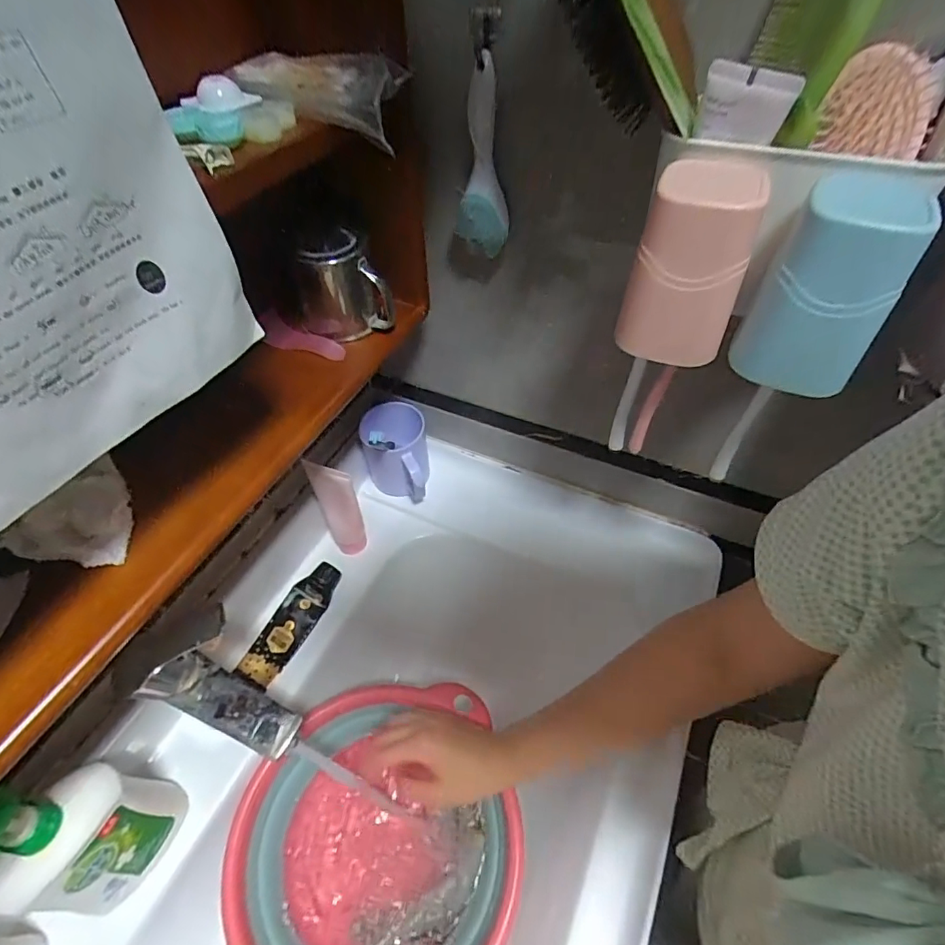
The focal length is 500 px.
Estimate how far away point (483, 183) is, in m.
0.399
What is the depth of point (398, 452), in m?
0.622
